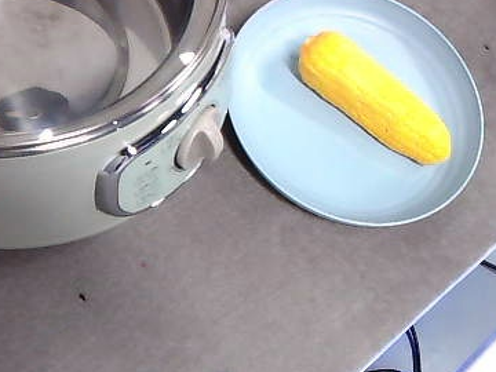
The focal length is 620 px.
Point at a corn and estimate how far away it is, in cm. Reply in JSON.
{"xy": [338, 68], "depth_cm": 44.9}
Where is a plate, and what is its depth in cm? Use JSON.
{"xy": [301, 142], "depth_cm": 45.3}
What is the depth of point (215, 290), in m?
0.41
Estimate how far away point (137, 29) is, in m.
0.41
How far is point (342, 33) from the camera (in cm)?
49.0
